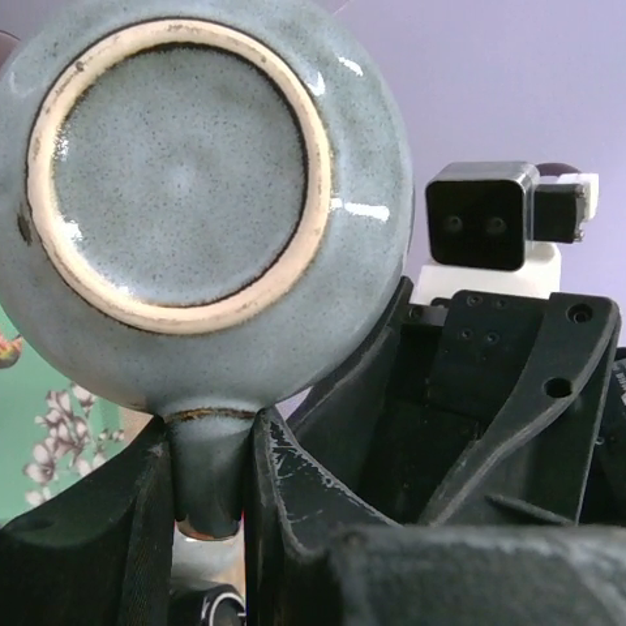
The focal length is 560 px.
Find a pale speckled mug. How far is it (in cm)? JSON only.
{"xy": [192, 179], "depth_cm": 9.7}
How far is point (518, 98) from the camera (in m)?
0.66
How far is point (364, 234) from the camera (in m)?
0.10
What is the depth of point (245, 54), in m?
0.09
